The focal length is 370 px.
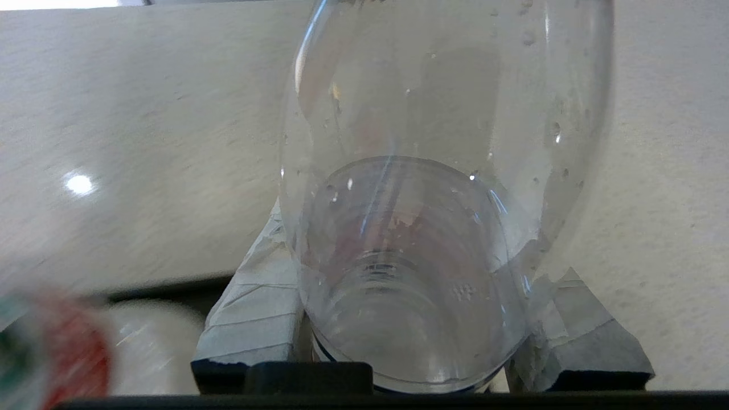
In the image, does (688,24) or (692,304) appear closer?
(692,304)

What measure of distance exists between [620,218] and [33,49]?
0.376m

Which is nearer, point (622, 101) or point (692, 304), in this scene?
point (692, 304)

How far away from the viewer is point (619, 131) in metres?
0.250

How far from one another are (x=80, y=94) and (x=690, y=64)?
433mm

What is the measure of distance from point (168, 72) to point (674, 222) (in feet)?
1.126

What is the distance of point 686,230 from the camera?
0.215 metres

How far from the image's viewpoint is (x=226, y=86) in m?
0.260

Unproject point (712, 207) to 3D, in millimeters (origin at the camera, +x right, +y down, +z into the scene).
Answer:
(211, 0, 223)

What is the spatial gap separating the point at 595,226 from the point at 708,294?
2.54 inches

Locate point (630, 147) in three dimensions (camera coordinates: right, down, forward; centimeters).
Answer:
(17.6, -4.0, 24.3)

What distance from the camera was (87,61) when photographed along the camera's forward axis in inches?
9.23

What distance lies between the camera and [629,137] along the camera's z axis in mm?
247

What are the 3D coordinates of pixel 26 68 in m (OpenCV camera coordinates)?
(-0.212, -0.087, 0.229)

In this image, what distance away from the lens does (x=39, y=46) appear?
23.3 cm

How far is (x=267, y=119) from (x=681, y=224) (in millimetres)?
268

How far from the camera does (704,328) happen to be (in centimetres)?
19.0

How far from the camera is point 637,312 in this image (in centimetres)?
19.0

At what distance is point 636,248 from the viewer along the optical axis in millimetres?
207

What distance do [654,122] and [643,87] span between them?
0.034m

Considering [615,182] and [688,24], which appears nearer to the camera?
[615,182]
